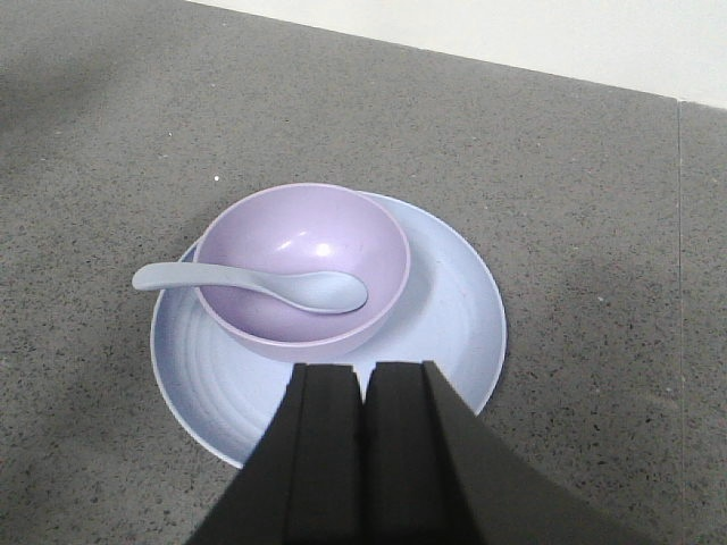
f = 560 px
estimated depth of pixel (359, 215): 0.388 m
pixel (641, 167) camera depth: 0.503 m
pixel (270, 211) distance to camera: 0.390 m
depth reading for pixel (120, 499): 0.305 m
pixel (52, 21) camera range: 0.666 m
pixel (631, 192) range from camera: 0.481 m
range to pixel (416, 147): 0.517 m
